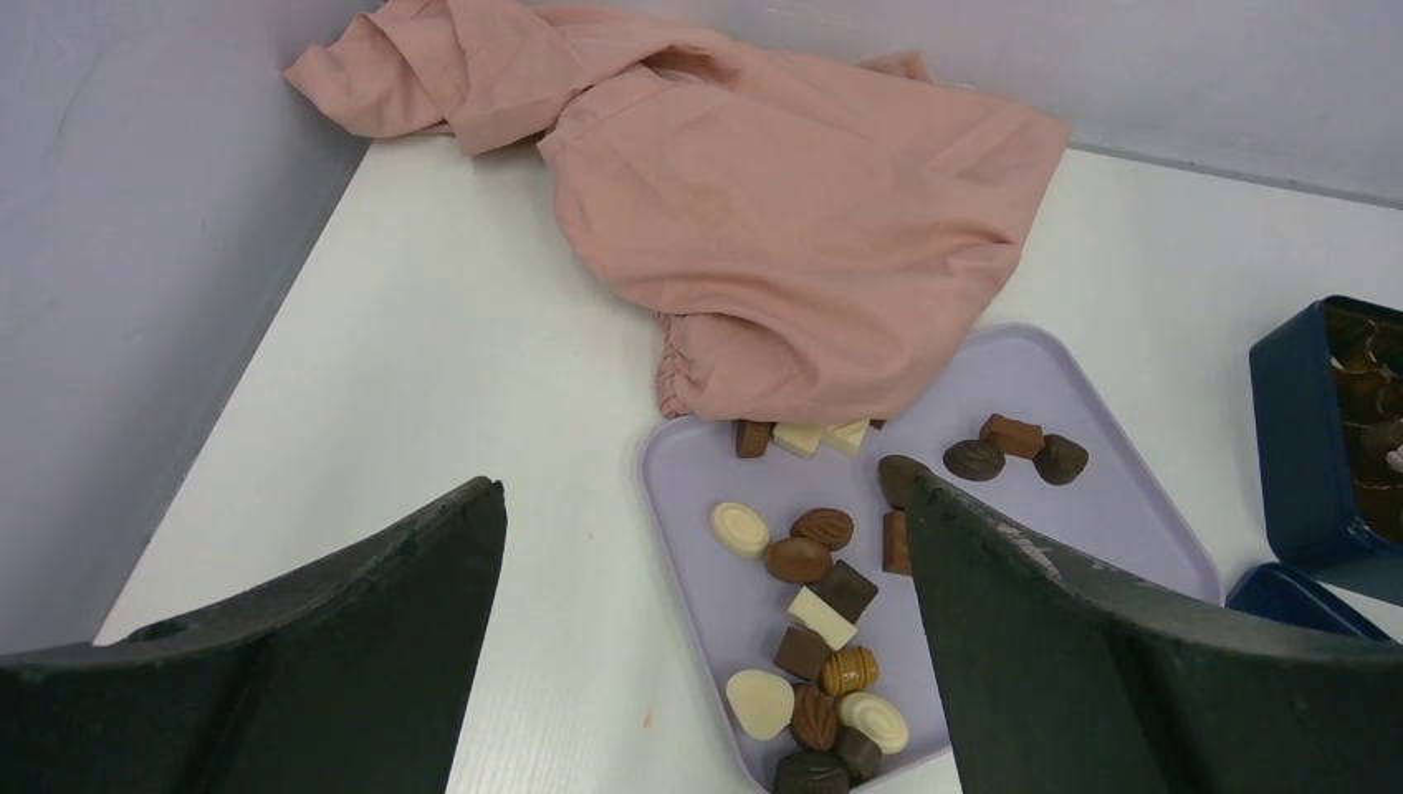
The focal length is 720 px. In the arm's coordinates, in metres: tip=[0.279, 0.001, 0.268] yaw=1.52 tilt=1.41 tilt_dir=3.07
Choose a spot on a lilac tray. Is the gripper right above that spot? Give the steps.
Lilac tray: at (1015, 376)
Going straight down, the gripper lands at: (668, 686)
Error right in the image ≈ 0.230 m
Error up in the image ≈ 0.197 m
Image right, in the arm's axes = (cos(yaw), sin(yaw)) = (cos(1.52), sin(1.52)) = (0.051, 0.999)
Image up, in the arm's axes = (-sin(yaw), cos(yaw)) = (-0.999, 0.051)
Move = error right * image right + error up * image up = 0.230 * (0.051, 0.999) + 0.197 * (-0.999, 0.051) = (-0.185, 0.240) m
New position = tip + move = (0.279, 0.001) + (-0.185, 0.240) = (0.094, 0.241) m
Length of the move = sqrt((-0.185)^2 + 0.240^2) = 0.303 m
Lined up (within 0.02 m)? 0.303 >= 0.02, so no
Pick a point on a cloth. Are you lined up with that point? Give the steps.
Cloth: at (801, 191)
Going straight down, the gripper lands at: (668, 686)
Error right in the image ≈ 0.082 m
Error up in the image ≈ 0.306 m
Image right, in the arm's axes = (cos(yaw), sin(yaw)) = (cos(1.52), sin(1.52)) = (0.051, 0.999)
Image up, in the arm's axes = (-sin(yaw), cos(yaw)) = (-0.999, 0.051)
Move = error right * image right + error up * image up = 0.082 * (0.051, 0.999) + 0.306 * (-0.999, 0.051) = (-0.302, 0.098) m
New position = tip + move = (0.279, 0.001) + (-0.302, 0.098) = (-0.023, 0.099) m
Length of the move = sqrt((-0.302)^2 + 0.098^2) = 0.318 m
Lined up (within 0.02 m)? 0.318 >= 0.02, so no
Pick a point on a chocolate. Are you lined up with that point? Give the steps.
Chocolate: at (972, 459)
Going straight down, the gripper lands at: (668, 686)
Error right in the image ≈ 0.182 m
Error up in the image ≈ 0.128 m
Image right, in the arm's axes = (cos(yaw), sin(yaw)) = (cos(1.52), sin(1.52)) = (0.051, 0.999)
Image up, in the arm's axes = (-sin(yaw), cos(yaw)) = (-0.999, 0.051)
Move = error right * image right + error up * image up = 0.182 * (0.051, 0.999) + 0.128 * (-0.999, 0.051) = (-0.119, 0.188) m
New position = tip + move = (0.279, 0.001) + (-0.119, 0.188) = (0.160, 0.189) m
Length of the move = sqrt((-0.119)^2 + 0.188^2) = 0.222 m
Lined up (within 0.02 m)? 0.222 >= 0.02, so no
